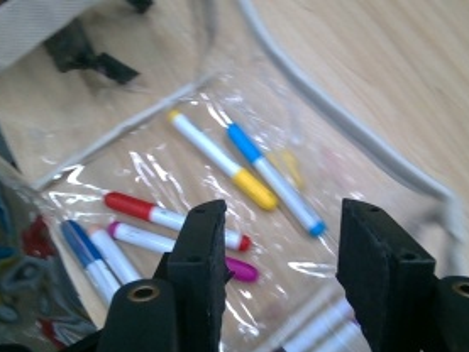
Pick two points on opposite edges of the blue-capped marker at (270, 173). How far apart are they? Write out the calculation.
Real span: about 13.4 cm
Edges: (229, 124), (320, 233)
Span in pixels = sqrt((320 - 229)^2 + (233 - 124)^2) = 142 px
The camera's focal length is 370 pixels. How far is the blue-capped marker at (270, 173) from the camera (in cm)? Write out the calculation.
Distance from the camera = focal length * real span / span in pixels = 370 * 13.4 / 142 = 34.9 cm
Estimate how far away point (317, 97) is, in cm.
14.5
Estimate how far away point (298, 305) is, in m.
0.316
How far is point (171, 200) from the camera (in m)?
0.338
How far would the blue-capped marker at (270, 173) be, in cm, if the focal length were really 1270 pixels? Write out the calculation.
Distance from the camera = focal length * real span / span in pixels = 1270 * 13.4 / 142 = 119.8 cm
